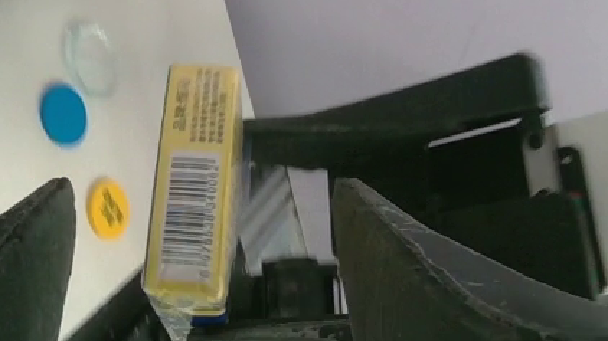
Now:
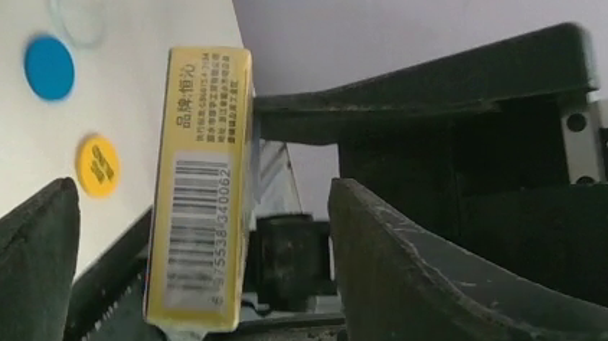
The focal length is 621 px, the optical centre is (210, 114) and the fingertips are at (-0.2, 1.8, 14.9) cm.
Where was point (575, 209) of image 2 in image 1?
[534, 218]
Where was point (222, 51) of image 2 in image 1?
[214, 67]
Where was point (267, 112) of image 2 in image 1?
[257, 133]
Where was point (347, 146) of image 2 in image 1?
[334, 170]
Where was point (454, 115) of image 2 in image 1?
[425, 136]
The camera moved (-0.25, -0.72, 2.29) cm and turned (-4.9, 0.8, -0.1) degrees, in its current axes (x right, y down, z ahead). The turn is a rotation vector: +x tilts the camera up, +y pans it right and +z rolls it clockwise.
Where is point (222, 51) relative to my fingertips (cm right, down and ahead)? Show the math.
Same point in image 1: (214, 67)
Lens distortion: too large to triangulate
Depth ≈ 15.3 cm
Right of the camera = (x − centre x) × depth ÷ focal length = (222 − 210) × 15.3 ÷ 621 = 0.3 cm
Down from the camera = (y − centre y) × depth ÷ focal length = (51 − 114) × 15.3 ÷ 621 = -1.6 cm
From the fingertips = (right, down, depth) − fingertips = (0.3, -1.6, 15.3) − (-0.2, 1.8, 14.9) = (0.5, -3.4, 0.4) cm
Would closing now pinch that exact spot? no
